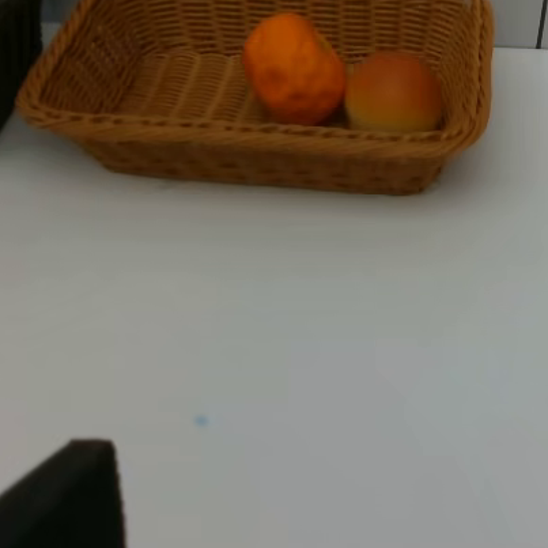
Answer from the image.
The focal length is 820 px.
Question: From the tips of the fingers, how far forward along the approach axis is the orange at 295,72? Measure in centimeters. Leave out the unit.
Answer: 43.5

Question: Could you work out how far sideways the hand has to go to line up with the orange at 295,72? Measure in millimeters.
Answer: left: 53

